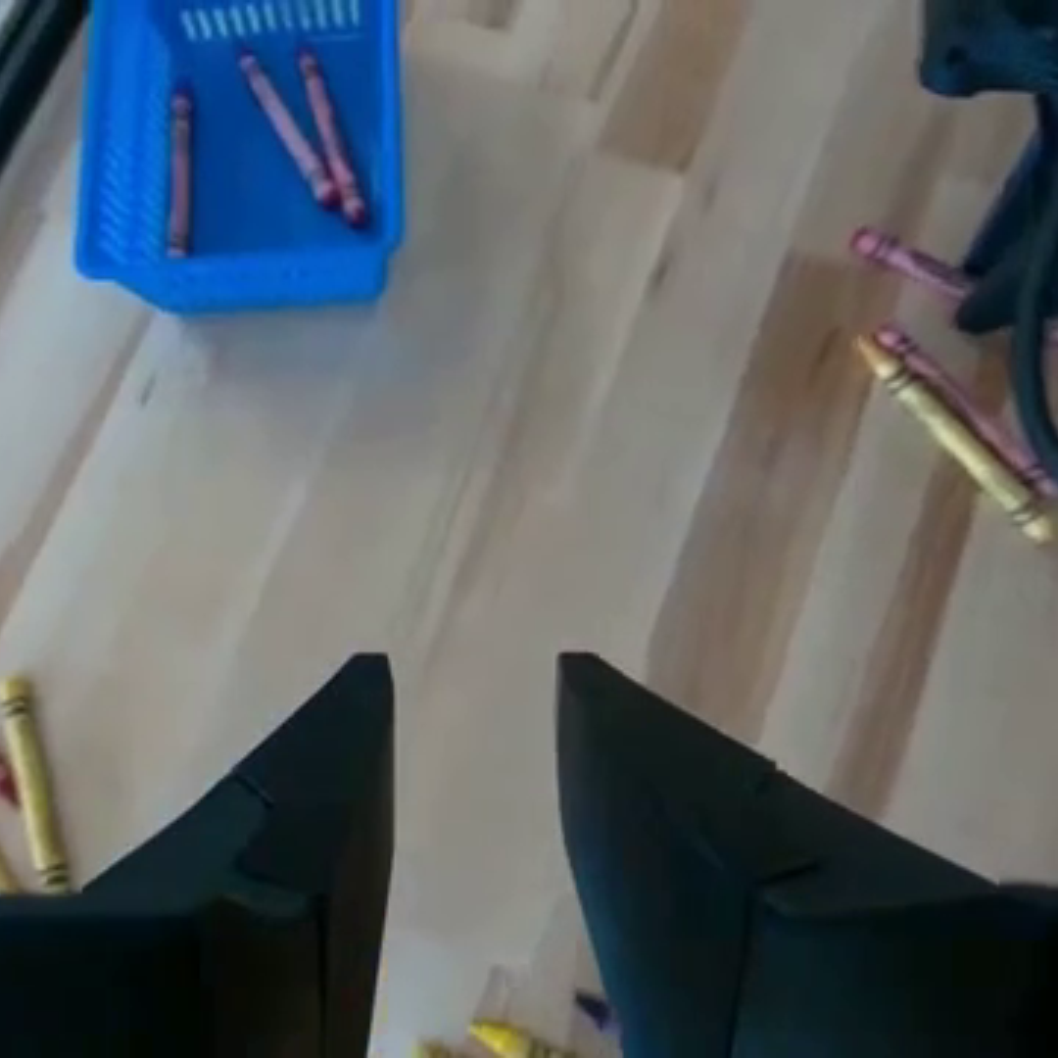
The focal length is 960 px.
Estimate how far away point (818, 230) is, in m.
0.359
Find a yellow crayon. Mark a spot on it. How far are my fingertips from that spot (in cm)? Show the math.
Where the fingertips would meet: pixel (482, 702), depth ≈ 11.0 cm
Yellow crayon: pixel (997, 483), depth ≈ 32.3 cm
Ahead = object depth − fingertip depth = 32.3 − 11.0 = 21.3 cm
Right of the fingertips ≈ 19.6 cm
Down from the fingertips ≈ -3.7 cm
Distance = √(ahead² + right² + down²) = √(21.3² + 19.6² + (-3.7)²) = 29.2 cm
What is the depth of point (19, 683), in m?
0.350
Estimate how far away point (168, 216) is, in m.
0.384
